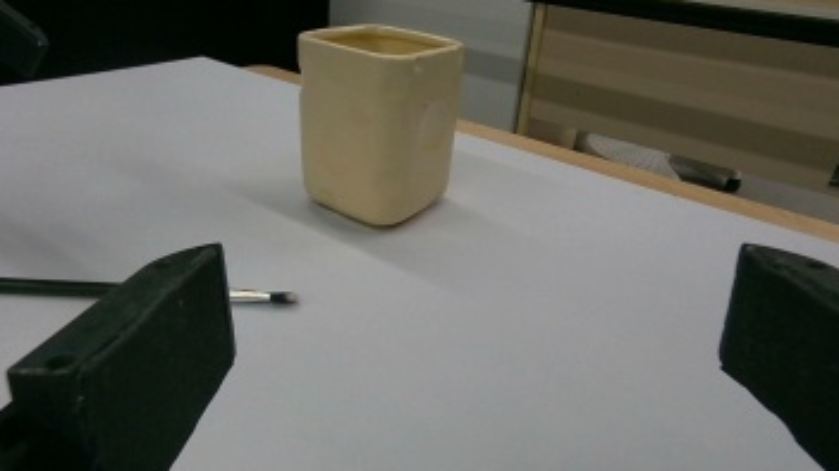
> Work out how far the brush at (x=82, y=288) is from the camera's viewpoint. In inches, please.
About 10.0 in from the camera.
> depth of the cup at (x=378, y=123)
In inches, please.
The cup at (x=378, y=123) sits about 11.5 in away.
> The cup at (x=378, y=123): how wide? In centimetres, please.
I'd put it at 9.8 cm.
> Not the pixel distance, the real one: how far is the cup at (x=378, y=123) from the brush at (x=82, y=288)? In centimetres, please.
Roughly 17.2 cm.
